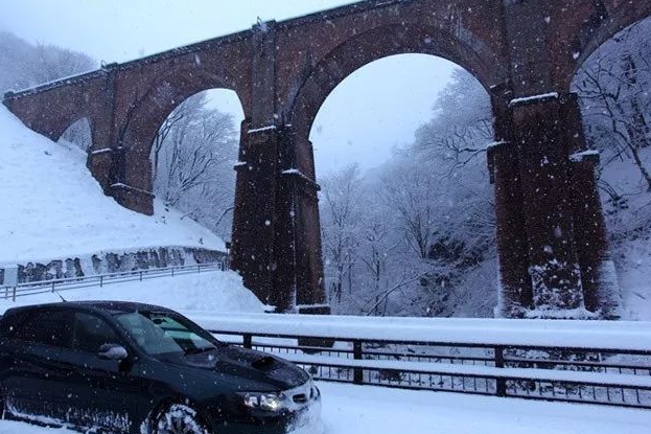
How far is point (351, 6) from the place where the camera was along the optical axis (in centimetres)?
2171

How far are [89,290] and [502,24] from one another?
1997 centimetres

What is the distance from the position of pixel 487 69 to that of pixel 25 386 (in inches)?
772

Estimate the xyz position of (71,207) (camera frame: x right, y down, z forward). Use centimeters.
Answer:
(-1458, -54, 2522)

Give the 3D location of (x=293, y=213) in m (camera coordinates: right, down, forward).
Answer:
(-1.54, -0.14, 21.06)

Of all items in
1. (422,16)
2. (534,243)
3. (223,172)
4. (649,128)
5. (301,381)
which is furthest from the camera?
(223,172)

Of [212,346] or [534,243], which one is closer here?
[212,346]

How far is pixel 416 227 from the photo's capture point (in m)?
32.5

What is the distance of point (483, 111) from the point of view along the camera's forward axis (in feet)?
102

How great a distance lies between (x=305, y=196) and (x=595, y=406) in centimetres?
1689

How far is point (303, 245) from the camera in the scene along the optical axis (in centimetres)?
2144

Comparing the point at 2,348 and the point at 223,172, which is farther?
the point at 223,172

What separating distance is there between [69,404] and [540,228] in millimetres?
15405

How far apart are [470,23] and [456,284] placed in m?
16.3

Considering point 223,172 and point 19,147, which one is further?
point 223,172

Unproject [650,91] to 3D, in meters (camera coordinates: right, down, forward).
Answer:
(16.49, -6.37, 23.82)

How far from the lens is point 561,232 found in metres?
15.8

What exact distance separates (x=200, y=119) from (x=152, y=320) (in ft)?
137

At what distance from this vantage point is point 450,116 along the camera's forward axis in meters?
33.9

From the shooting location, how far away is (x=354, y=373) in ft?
27.0

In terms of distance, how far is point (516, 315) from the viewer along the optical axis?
16228 mm

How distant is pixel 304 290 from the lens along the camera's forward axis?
20.9 m

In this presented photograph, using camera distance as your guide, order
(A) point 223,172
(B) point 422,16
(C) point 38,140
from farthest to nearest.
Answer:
1. (A) point 223,172
2. (C) point 38,140
3. (B) point 422,16
